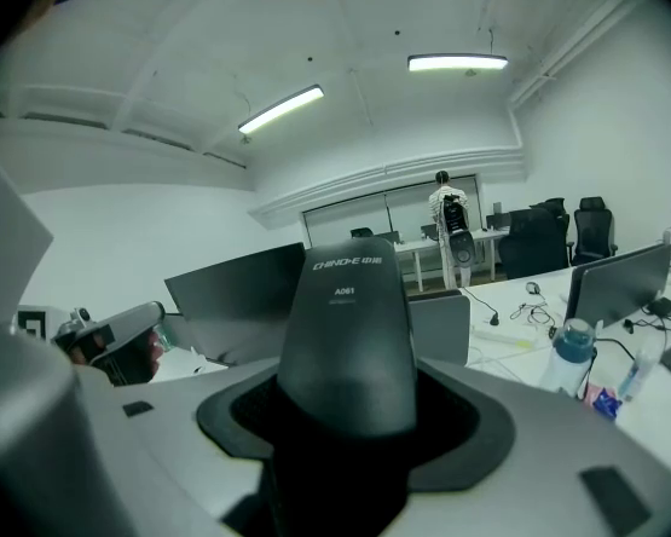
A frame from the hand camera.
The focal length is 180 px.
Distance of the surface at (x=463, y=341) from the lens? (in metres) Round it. 0.41 m.
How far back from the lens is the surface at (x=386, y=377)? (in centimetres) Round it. 8 cm.
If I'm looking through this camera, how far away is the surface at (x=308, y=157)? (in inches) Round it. 130 in.
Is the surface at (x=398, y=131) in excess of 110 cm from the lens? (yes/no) Yes.
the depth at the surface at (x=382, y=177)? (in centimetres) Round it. 293 cm.
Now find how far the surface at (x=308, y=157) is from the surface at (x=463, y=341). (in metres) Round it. 3.84 m.
